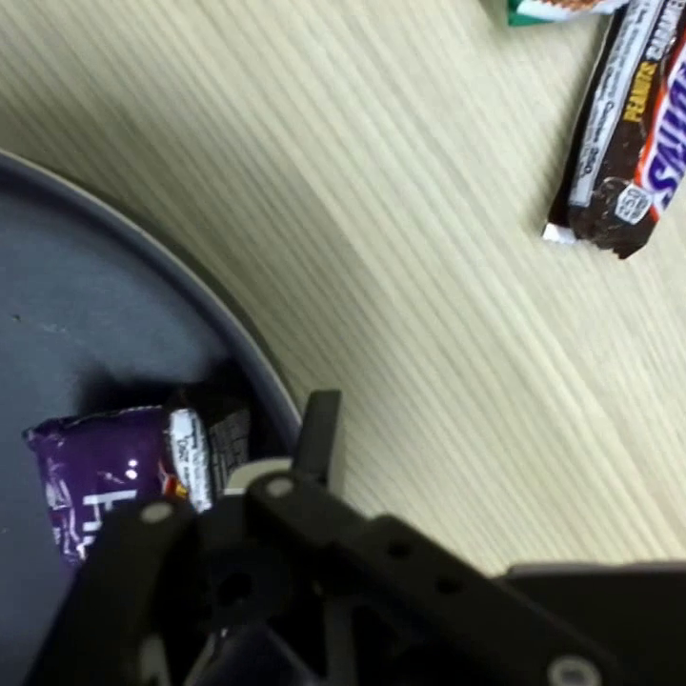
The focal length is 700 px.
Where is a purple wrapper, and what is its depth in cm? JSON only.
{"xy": [100, 451], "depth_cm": 23.4}
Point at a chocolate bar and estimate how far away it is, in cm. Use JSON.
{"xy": [672, 46], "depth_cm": 21.9}
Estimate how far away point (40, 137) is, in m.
0.232
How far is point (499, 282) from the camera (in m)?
0.257
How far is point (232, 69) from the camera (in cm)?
23.0
